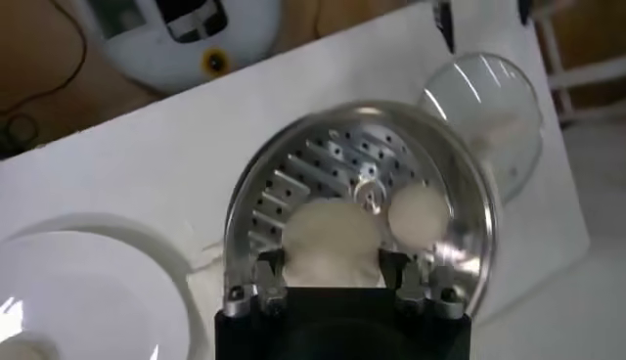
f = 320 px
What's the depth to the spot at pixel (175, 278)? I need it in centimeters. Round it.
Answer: Approximately 48 centimeters.
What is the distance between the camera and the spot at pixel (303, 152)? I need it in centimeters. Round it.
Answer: 36 centimeters or so.
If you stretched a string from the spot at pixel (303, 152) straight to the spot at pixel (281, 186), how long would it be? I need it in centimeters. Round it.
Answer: About 5 centimeters apart.
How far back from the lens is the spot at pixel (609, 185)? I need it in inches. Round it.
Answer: The spot at pixel (609, 185) sits about 34 inches away.
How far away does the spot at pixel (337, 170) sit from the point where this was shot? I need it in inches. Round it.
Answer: About 15 inches.
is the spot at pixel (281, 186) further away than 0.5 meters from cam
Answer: No
